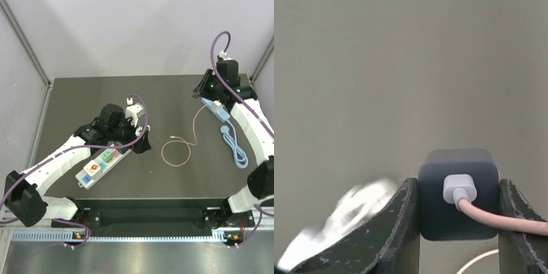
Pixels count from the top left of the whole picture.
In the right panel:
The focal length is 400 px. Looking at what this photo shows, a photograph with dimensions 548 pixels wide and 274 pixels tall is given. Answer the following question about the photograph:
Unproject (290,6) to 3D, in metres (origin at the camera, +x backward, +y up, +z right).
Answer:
(-0.540, 0.169, -0.153)

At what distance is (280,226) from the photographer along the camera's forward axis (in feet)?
1.785

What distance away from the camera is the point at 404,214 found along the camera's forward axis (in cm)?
10.7

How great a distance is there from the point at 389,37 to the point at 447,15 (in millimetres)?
75

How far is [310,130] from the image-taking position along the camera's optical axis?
0.520 meters

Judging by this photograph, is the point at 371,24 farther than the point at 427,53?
Yes

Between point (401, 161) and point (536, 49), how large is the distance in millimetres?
190

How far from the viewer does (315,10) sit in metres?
0.518

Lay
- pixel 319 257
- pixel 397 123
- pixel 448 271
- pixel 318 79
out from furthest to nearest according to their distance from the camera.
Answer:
1. pixel 318 79
2. pixel 397 123
3. pixel 448 271
4. pixel 319 257

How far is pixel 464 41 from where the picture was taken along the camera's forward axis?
0.415 meters

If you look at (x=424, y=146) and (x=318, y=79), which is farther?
(x=318, y=79)

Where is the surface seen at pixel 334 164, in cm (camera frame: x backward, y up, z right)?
(-50.0, -3.4, -9.0)

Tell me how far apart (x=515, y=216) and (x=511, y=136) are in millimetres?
295

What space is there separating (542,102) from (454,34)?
12.1 cm

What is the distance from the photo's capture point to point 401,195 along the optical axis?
0.125m

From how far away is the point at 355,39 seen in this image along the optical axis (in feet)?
1.596

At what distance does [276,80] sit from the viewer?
0.550 meters
